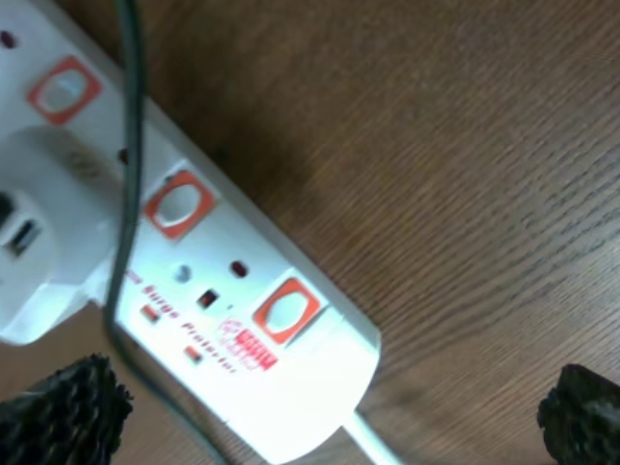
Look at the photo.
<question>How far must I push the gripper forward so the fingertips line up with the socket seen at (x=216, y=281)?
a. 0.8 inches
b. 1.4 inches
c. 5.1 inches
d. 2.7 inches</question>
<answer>d</answer>
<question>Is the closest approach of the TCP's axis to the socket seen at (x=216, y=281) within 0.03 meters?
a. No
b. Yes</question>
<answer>a</answer>
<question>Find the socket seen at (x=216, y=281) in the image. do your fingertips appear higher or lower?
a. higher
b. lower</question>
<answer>b</answer>
